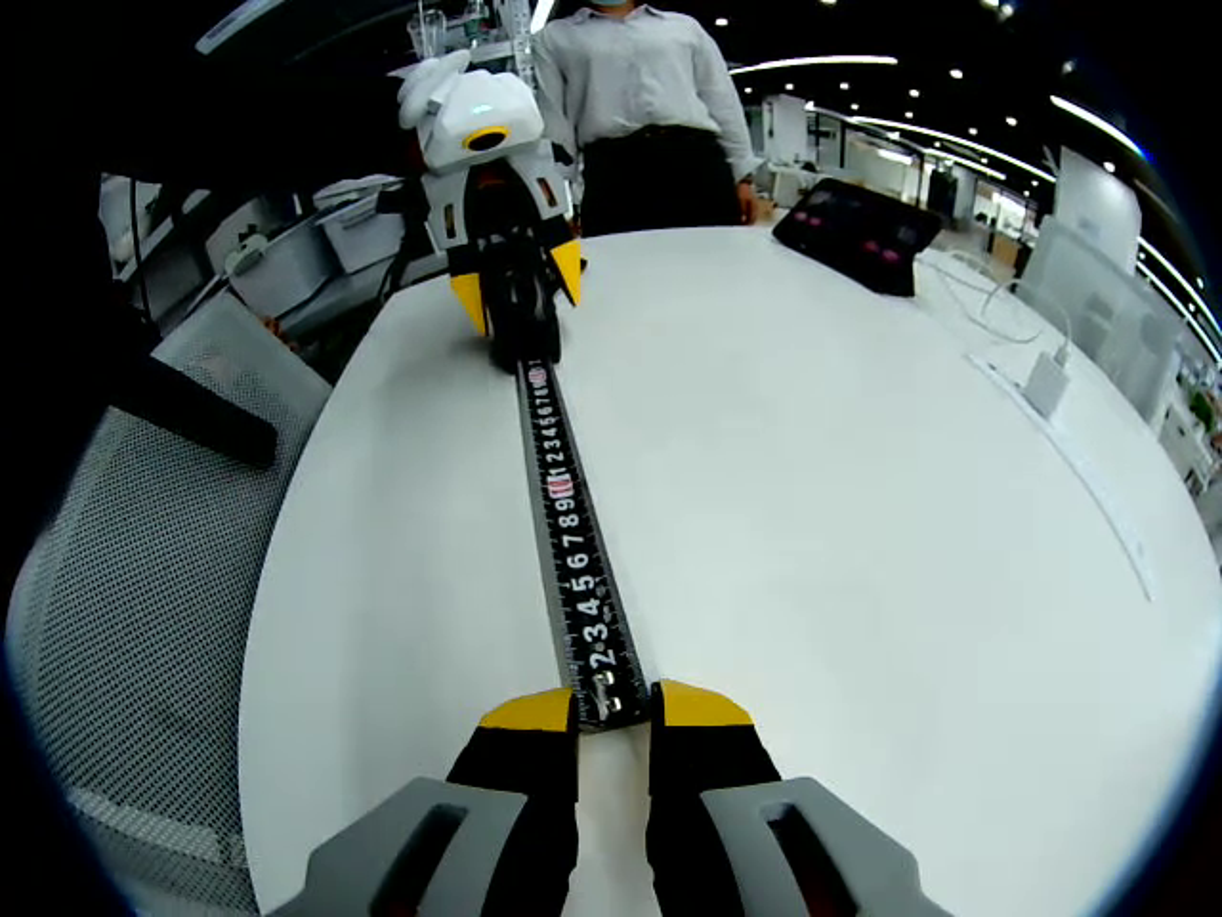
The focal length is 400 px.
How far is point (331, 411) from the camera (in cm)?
29.0
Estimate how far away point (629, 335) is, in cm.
29.9
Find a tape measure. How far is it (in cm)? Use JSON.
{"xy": [592, 631], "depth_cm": 13.4}
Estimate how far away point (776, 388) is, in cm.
23.7
